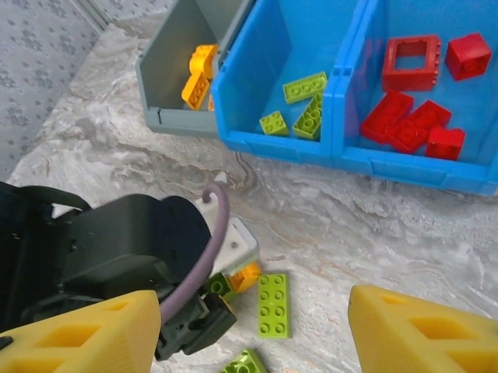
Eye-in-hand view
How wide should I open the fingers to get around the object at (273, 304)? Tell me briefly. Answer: The true width of the object at (273, 304) is 3.4 cm.
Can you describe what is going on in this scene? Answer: Toy building bricks are being sorted by colour into plastic bins on a marbled surface. A black robotic gripper or similar device is at the left, near some loose bricks, and two yellow fingers show at the bottom edge.
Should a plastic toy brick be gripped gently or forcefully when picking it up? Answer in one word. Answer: Gently
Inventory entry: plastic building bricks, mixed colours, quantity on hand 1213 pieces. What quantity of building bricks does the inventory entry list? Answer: 1213 pieces
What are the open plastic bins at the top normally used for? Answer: They are normally used for storing and sorting small items.
